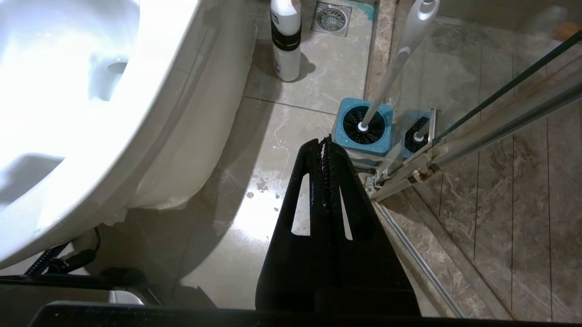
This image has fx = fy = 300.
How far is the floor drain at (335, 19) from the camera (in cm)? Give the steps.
Actual size ≈ 9.6 cm
Endpoints: (313, 16), (349, 22)
Size in pixels = √((349 − 313)² + (22 − 16)²) = 36 px
Depth = focal length × actual size / size in pixels = 300 × 9.6 / 36 = 80.0 cm
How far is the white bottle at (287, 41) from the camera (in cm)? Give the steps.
Actual size ≈ 6.0 cm
Endpoints: (271, 41), (300, 41)
Size in pixels = 300 − 271 = 29 px
Depth = focal length × actual size / size in pixels = 300 × 6.0 / 29 = 62.1 cm
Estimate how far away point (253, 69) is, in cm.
74.0
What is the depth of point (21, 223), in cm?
25.3
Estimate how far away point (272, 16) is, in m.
0.55
